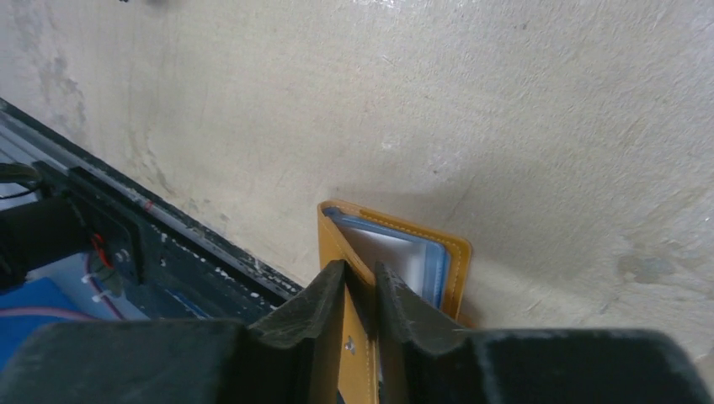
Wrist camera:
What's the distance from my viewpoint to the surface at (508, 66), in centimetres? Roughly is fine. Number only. 13
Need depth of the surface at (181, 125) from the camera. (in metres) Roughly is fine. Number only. 0.25
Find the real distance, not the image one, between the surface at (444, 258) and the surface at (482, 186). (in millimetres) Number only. 38
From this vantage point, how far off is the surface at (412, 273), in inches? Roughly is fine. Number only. 7
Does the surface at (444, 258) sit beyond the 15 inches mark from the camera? no
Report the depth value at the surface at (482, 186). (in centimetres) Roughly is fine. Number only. 15
